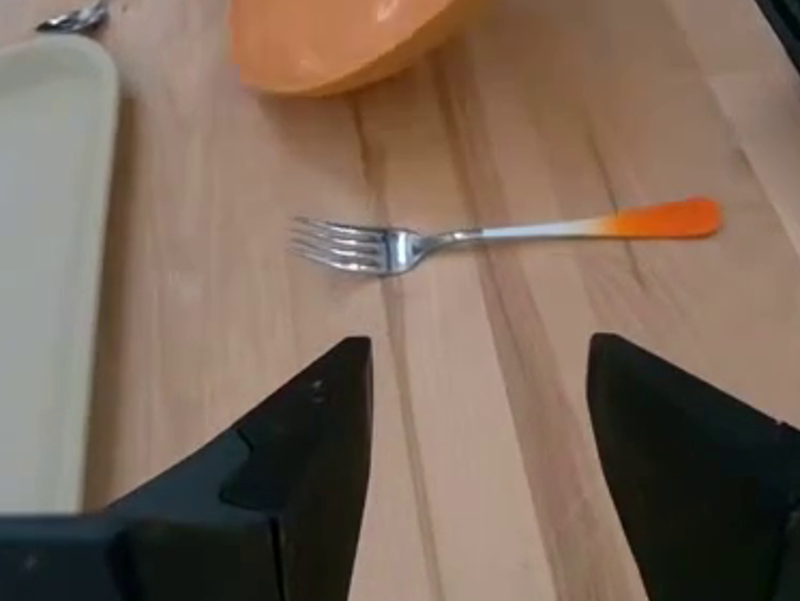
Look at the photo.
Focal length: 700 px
the fork at (376, 252) left-right relation to gripper = left
forward distance from fingertips along the approach axis to the fork at (376, 252) (centimetres) = 23
